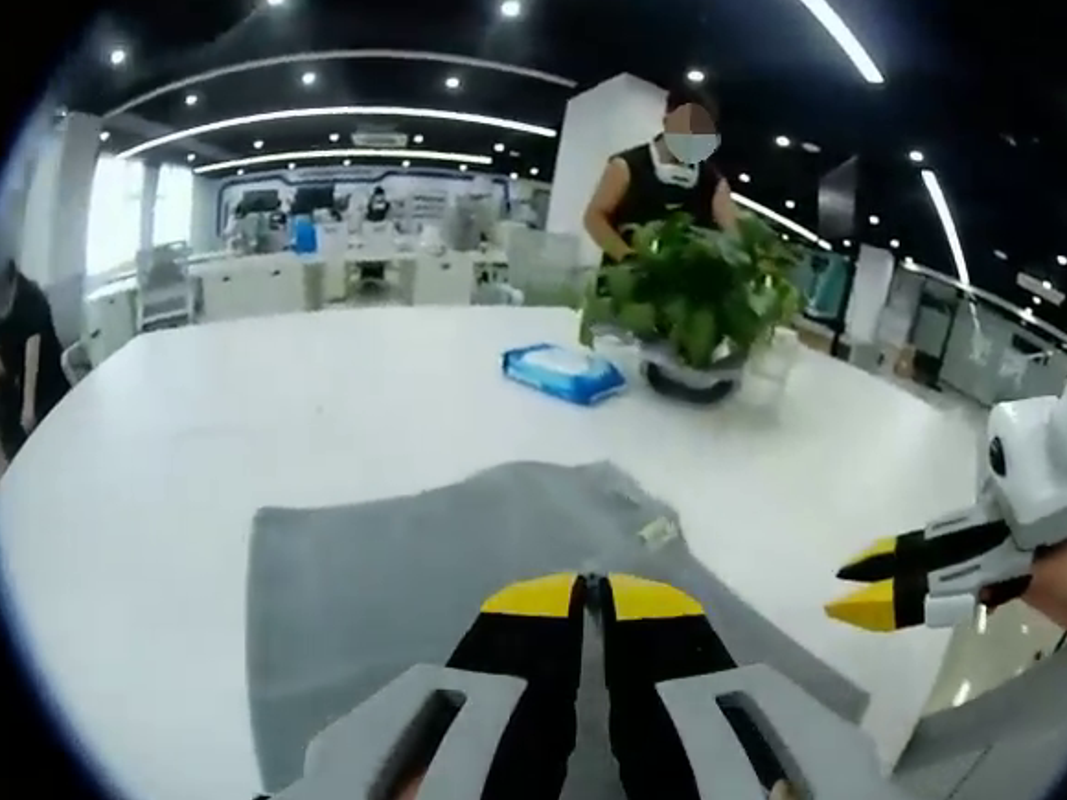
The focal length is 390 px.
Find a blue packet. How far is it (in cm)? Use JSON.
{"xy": [578, 377], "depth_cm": 54.3}
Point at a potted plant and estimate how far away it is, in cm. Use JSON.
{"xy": [701, 297], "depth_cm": 51.6}
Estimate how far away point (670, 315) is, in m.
0.532
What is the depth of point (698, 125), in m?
1.018
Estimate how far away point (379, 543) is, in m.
0.243
